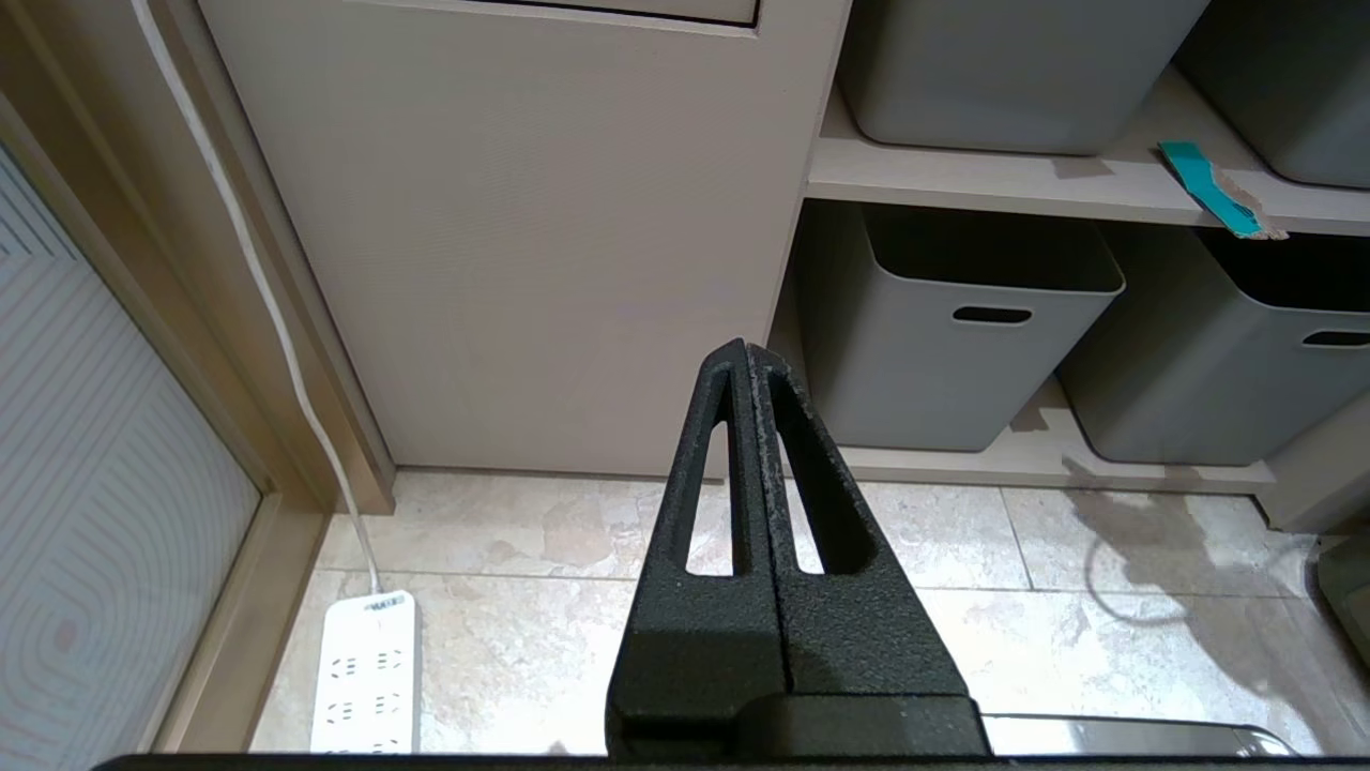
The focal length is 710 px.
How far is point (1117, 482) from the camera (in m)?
0.931
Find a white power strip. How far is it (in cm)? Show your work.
Pixel: (368, 656)
Opposite edges: (319, 670), (418, 674)
Span in the image = √((418 − 319)² + (674 − 670)²) = 99 px
Physical span ≈ 10.2 cm
Depth = focal length × physical span / span in the image = 710 × 10.2 / 99 = 73.2 cm
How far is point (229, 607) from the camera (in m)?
0.677
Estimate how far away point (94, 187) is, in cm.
46.6
